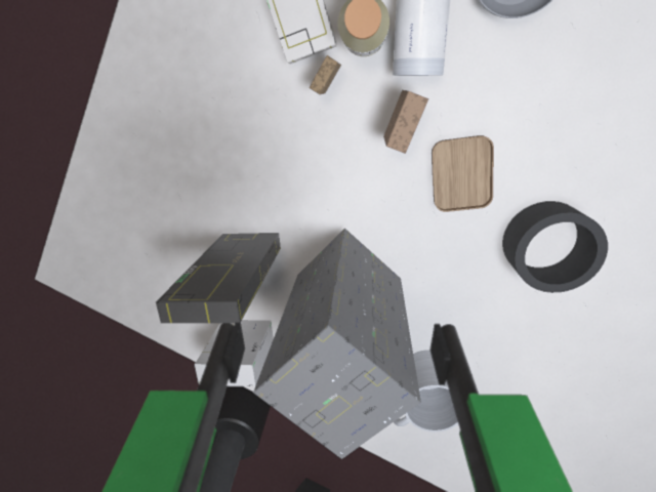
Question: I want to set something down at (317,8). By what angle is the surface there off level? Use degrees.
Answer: 0 degrees

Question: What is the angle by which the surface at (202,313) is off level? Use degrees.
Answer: 0 degrees

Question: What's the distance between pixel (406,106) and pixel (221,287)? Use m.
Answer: 0.245 meters

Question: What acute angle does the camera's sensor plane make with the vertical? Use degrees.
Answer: 67 degrees

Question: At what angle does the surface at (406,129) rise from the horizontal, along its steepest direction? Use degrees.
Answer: 0 degrees

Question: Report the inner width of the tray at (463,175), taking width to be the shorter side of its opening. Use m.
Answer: 0.064 meters

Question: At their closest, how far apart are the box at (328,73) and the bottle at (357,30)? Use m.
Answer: 0.016 meters

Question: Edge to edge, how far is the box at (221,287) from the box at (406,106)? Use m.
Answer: 0.178 meters

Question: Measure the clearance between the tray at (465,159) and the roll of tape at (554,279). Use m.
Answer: 0.037 meters

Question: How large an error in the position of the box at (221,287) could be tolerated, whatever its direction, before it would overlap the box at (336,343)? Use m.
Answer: 0.041 meters

